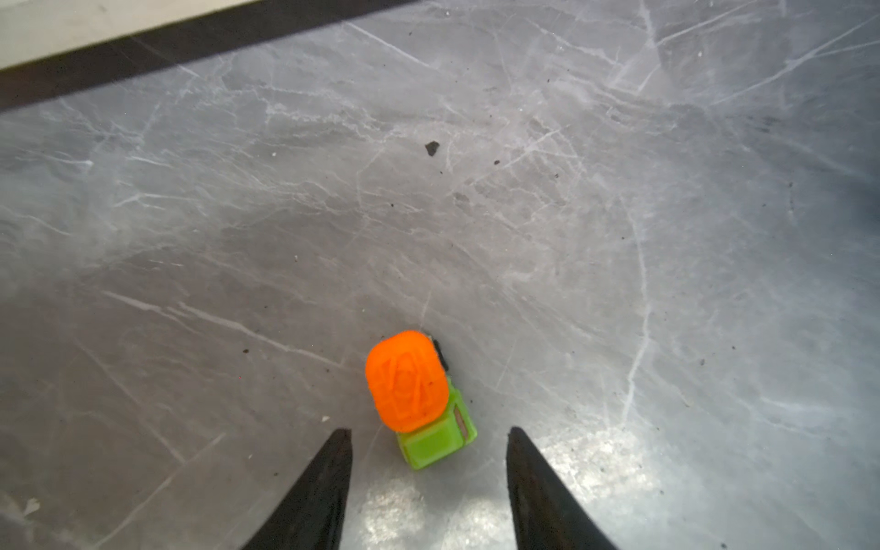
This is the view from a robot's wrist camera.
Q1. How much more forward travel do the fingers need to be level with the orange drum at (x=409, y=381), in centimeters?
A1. Estimated 1.6 cm.

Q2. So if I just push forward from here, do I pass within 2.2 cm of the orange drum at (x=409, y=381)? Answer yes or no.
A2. Yes

